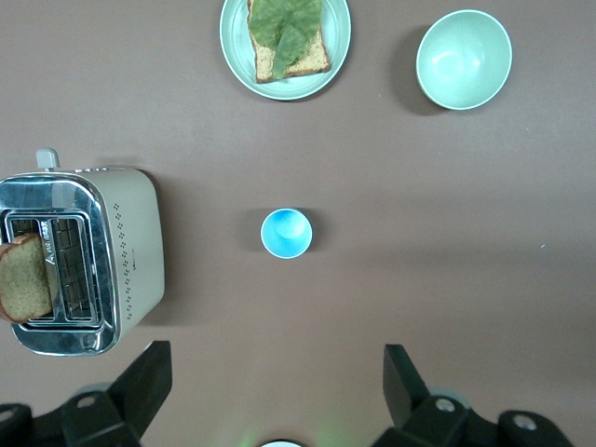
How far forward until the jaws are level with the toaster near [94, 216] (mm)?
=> 293 mm
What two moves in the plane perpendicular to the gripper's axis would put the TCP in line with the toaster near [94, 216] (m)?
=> Left by 0.250 m / up by 0.051 m
